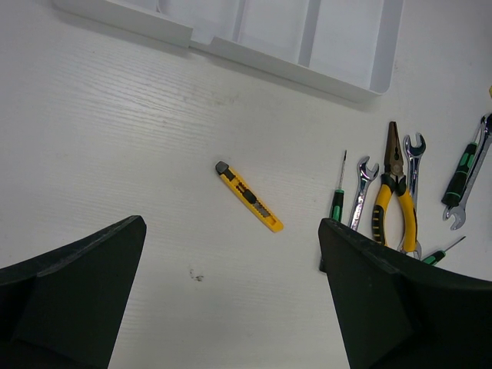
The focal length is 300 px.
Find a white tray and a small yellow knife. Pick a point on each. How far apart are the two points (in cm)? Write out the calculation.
White tray: pixel (334, 46), depth ≈ 35.4 cm
Small yellow knife: pixel (229, 176), depth ≈ 31.3 cm
Offset in the image plane ≈ 19.8 cm
Depth offset = 35.4 - 31.3 = 4.1 cm
Distance = sqrt(offset in the image plane^2 + depth offset^2) = sqrt(19.8^2 + 4.1^2) = 20.2 cm
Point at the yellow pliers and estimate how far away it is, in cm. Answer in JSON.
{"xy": [392, 184], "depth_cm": 36.6}
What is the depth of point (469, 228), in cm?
41.7
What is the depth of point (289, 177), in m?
0.341
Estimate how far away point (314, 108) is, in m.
0.350
